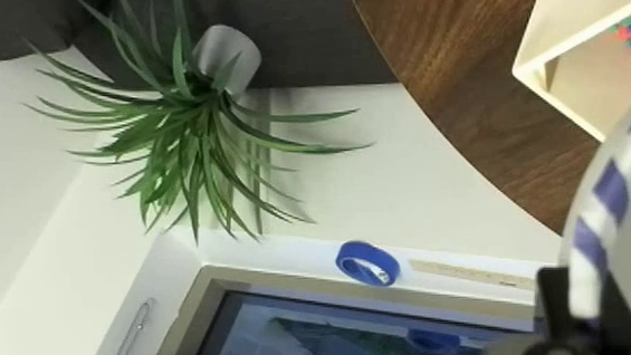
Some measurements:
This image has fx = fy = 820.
> is point (605, 170) nearer to camera compared to point (196, 287)
Return a boolean.
True
> Depth estimate for point (133, 32), please. Report lengths in cm. A rough figure will do. Tell me briefly.
Around 118 cm.
> Given 260 cm, is point (6, 328) nearer the camera than that? Return a boolean.
True
> When you look at this picture and think about how far things are from the camera, which would you say is nearer, point (528, 126) or point (493, 247)? Tell me briefly.
Going with point (528, 126).
